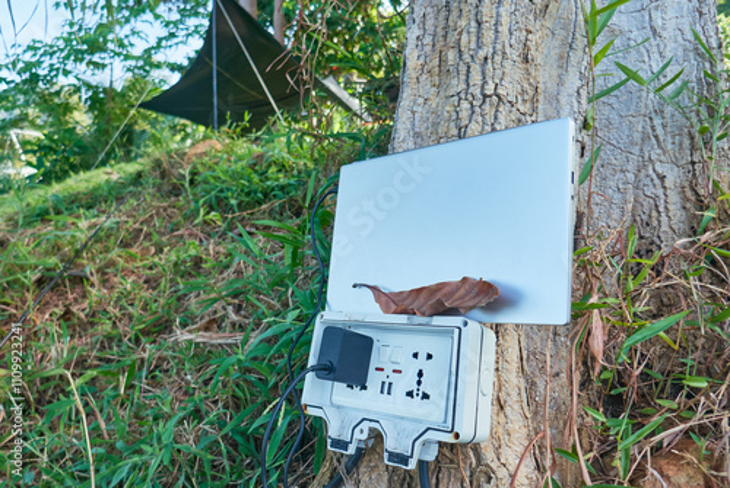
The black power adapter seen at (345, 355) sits 67 cm from the camera.
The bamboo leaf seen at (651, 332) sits 71 cm from the camera.
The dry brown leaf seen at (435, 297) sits 67 cm from the camera.
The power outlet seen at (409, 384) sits 65 cm from the camera.
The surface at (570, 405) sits 77 cm from the camera.
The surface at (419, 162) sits 75 cm from the camera.
